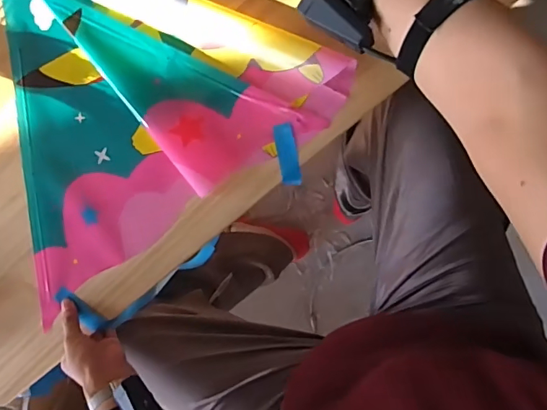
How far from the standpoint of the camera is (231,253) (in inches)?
38.78

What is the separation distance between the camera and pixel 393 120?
613mm

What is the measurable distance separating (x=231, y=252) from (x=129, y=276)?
37.0cm

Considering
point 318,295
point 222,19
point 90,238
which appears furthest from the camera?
point 318,295

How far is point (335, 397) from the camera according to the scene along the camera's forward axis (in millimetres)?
388

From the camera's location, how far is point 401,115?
598 millimetres

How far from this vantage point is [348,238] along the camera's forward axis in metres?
1.164

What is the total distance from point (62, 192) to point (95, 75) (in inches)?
6.53

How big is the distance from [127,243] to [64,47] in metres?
0.278

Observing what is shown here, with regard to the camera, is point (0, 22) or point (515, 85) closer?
point (515, 85)

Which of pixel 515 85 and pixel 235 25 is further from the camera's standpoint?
pixel 235 25

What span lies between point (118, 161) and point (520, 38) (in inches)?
19.32

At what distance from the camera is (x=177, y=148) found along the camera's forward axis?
599 millimetres

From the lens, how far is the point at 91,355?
0.583m

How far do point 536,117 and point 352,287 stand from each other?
2.998 feet

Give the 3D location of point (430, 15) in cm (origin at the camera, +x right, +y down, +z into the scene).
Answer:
(11.7, -14.0, 35.1)

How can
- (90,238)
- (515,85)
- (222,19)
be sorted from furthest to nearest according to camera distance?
(90,238) > (222,19) > (515,85)

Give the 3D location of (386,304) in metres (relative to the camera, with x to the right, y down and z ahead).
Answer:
(0.151, 0.133, 0.633)

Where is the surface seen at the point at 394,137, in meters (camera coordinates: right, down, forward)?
(0.157, -0.088, 0.616)

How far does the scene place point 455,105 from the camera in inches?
14.42

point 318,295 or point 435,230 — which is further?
point 318,295

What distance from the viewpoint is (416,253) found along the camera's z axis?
0.600 m

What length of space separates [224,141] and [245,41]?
0.420ft
